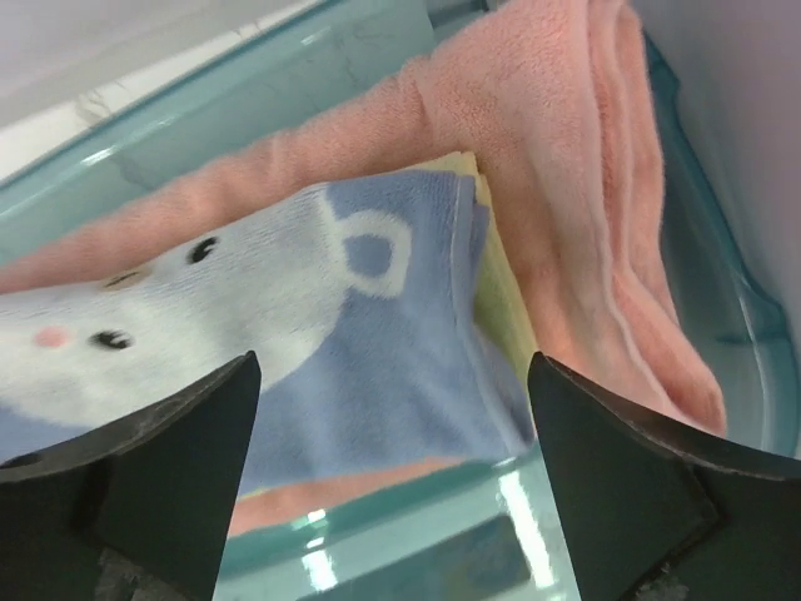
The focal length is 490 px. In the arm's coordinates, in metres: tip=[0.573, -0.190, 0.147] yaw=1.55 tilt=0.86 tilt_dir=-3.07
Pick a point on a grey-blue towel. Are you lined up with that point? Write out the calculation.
Grey-blue towel: pixel (376, 376)
Going straight down, the gripper lands at: (405, 352)
Gap right in the image ~ -0.013 m
Gap up in the image ~ -0.010 m
Image right, in the arm's axes = (cos(yaw), sin(yaw)) = (cos(1.55), sin(1.55)) = (0.021, 1.000)
Image up, in the arm's axes = (-sin(yaw), cos(yaw)) = (-1.000, 0.021)
Move = gap right * image right + gap up * image up = -0.013 * (0.021, 1.000) + (-0.010) * (-1.000, 0.021) = (0.010, -0.013) m
New position = tip + move = (0.573, -0.190) + (0.010, -0.013) = (0.583, -0.203) m
Distance to move = sqrt(0.010**2 + (-0.013)**2) = 0.016 m
Lined up (within 0.02 m)? 0.016 < 0.02, so yes
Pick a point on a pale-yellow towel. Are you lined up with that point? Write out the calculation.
Pale-yellow towel: pixel (501, 294)
Going straight down, the gripper lands at: (405, 352)
Gap right in the image ~ 0.039 m
Gap up in the image ~ 0.024 m
Image right, in the arm's axes = (cos(yaw), sin(yaw)) = (cos(1.55), sin(1.55)) = (0.021, 1.000)
Image up, in the arm's axes = (-sin(yaw), cos(yaw)) = (-1.000, 0.021)
Move = gap right * image right + gap up * image up = 0.039 * (0.021, 1.000) + 0.024 * (-1.000, 0.021) = (-0.023, 0.040) m
New position = tip + move = (0.573, -0.190) + (-0.023, 0.040) = (0.550, -0.150) m
Distance to move = sqrt((-0.023)**2 + 0.040**2) = 0.046 m
Lined up (within 0.02 m)? 0.046 >= 0.02, so no
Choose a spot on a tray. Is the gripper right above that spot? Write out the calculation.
Tray: pixel (739, 326)
Going straight down, the gripper lands at: (405, 352)
Gap right in the image ~ 0.122 m
Gap up in the image ~ 0.012 m
Image right, in the arm's axes = (cos(yaw), sin(yaw)) = (cos(1.55), sin(1.55)) = (0.021, 1.000)
Image up, in the arm's axes = (-sin(yaw), cos(yaw)) = (-1.000, 0.021)
Move = gap right * image right + gap up * image up = 0.122 * (0.021, 1.000) + 0.012 * (-1.000, 0.021) = (-0.009, 0.122) m
New position = tip + move = (0.573, -0.190) + (-0.009, 0.122) = (0.564, -0.068) m
Distance to move = sqrt((-0.009)**2 + 0.122**2) = 0.122 m
Lined up (within 0.02 m)? 0.122 >= 0.02, so no
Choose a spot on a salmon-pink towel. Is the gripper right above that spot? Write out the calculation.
Salmon-pink towel: pixel (563, 163)
Going straight down, the gripper lands at: (405, 352)
Gap right in the image ~ 0.056 m
Gap up in the image ~ 0.066 m
Image right, in the arm's axes = (cos(yaw), sin(yaw)) = (cos(1.55), sin(1.55)) = (0.021, 1.000)
Image up, in the arm's axes = (-sin(yaw), cos(yaw)) = (-1.000, 0.021)
Move = gap right * image right + gap up * image up = 0.056 * (0.021, 1.000) + 0.066 * (-1.000, 0.021) = (-0.065, 0.057) m
New position = tip + move = (0.573, -0.190) + (-0.065, 0.057) = (0.508, -0.133) m
Distance to move = sqrt((-0.065)**2 + 0.057**2) = 0.086 m
Lined up (within 0.02 m)? 0.086 >= 0.02, so no
